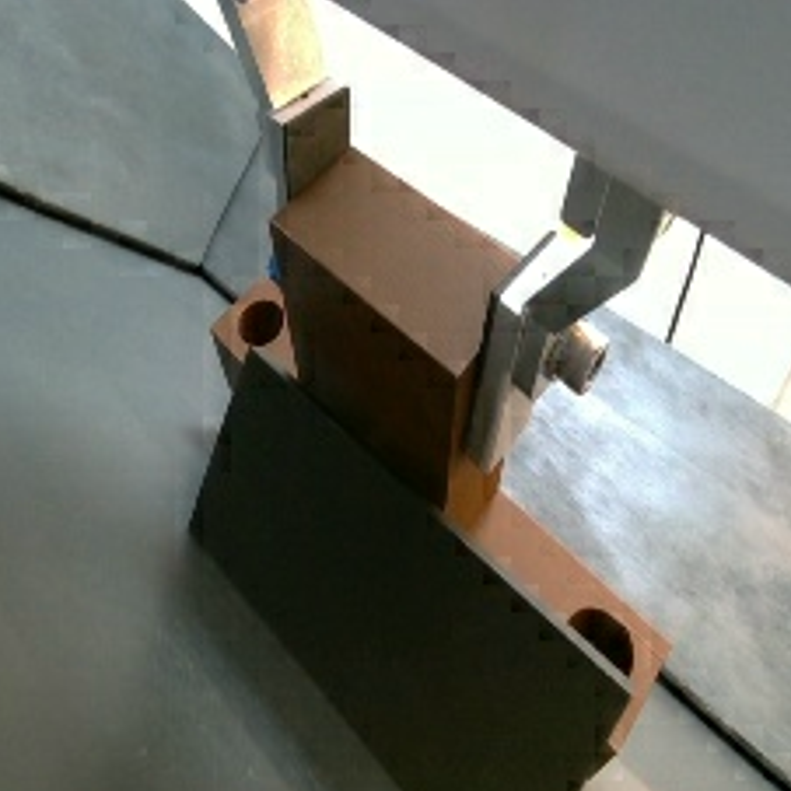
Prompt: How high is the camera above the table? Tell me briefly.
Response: It's 8.1 centimetres up.

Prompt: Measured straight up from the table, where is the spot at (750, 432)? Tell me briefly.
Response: Its height is 12.5 centimetres.

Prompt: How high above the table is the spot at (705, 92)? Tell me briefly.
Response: Its height is 10.7 centimetres.

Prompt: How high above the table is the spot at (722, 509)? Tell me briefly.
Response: Its height is 8.1 centimetres.

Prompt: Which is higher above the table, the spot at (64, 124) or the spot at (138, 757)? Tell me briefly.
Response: The spot at (64, 124) is higher.

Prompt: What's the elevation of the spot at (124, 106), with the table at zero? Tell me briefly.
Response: Its height is 7.1 centimetres.

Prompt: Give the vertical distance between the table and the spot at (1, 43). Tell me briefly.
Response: It's 6.4 centimetres up.

